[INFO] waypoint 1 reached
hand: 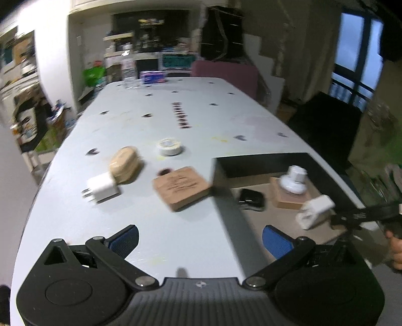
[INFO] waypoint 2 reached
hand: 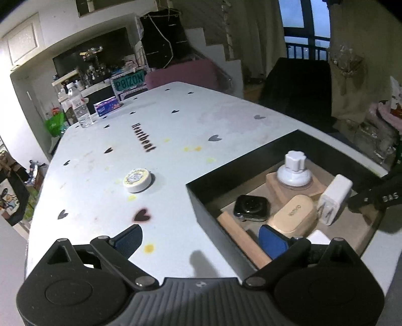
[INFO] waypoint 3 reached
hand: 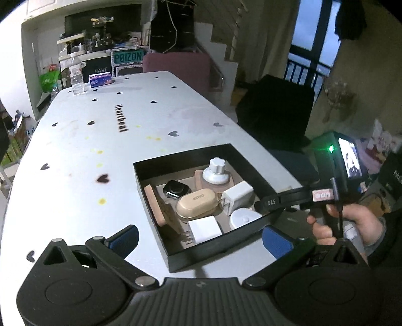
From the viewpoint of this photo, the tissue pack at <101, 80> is 0.749 meters away.
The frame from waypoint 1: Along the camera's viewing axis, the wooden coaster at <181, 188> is 0.283 meters out.
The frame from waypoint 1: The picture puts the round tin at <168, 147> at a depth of 0.372 meters.
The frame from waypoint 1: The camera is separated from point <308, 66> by 2.083 meters.
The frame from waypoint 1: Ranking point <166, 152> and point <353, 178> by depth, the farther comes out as point <353, 178>.
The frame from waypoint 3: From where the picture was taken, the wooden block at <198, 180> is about 0.352 meters away.
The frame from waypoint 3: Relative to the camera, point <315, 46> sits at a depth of 1.663 meters.
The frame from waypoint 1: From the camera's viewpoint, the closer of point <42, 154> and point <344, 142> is point <344, 142>.
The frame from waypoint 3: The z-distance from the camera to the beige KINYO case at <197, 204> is 0.286 meters.
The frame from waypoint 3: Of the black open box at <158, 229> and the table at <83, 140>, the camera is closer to the black open box.
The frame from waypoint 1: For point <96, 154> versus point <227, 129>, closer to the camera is point <96, 154>.
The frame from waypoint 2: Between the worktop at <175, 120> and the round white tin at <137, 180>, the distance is 0.270 meters.
